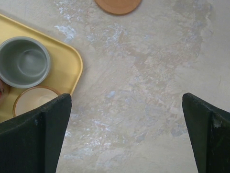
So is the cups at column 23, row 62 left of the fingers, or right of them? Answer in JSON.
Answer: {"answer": "left"}
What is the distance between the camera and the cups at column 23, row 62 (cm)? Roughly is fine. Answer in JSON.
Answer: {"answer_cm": 28}
